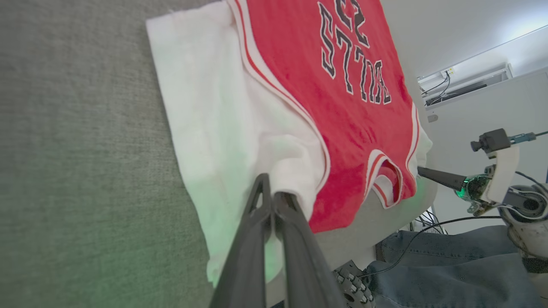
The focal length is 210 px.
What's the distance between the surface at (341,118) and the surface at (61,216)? 7.4 inches
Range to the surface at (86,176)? 3.4 inches
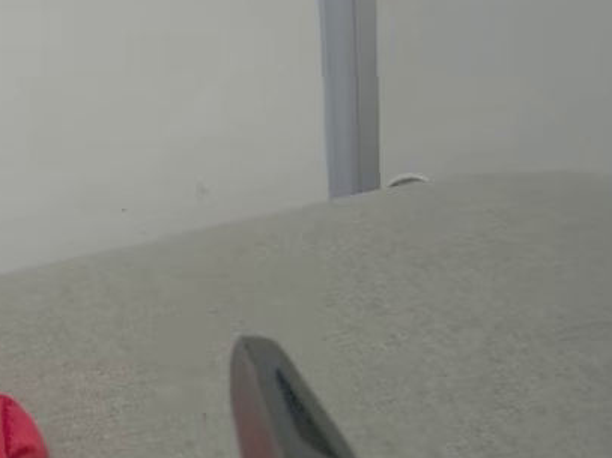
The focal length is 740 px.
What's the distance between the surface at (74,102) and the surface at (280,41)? 6.3 inches
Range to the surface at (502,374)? 12.0 inches
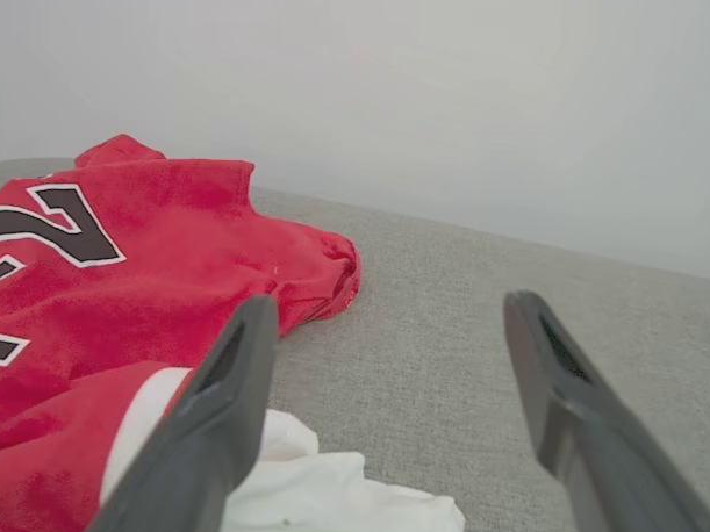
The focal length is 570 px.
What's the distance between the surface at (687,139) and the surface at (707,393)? 12.9 inches
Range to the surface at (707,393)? 11.9 inches
